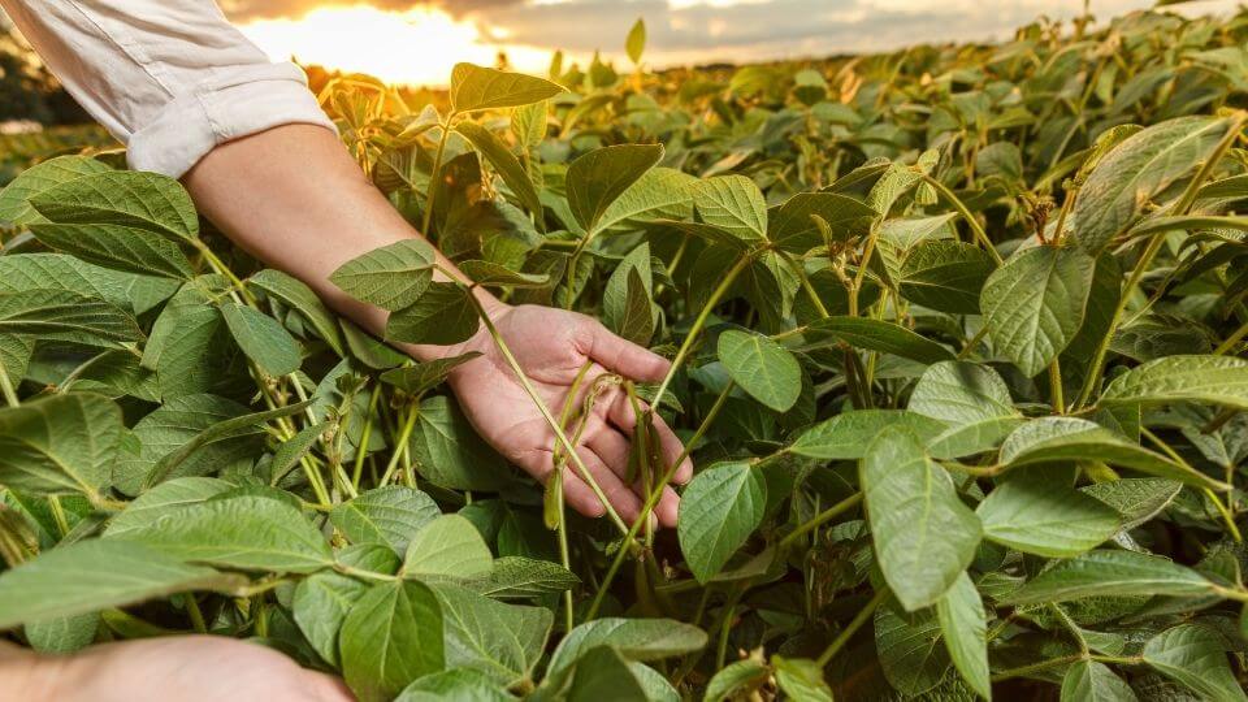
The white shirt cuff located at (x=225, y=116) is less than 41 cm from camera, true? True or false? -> false
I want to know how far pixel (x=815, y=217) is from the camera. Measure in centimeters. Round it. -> 52 cm
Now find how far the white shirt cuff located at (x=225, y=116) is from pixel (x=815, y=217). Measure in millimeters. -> 437 mm
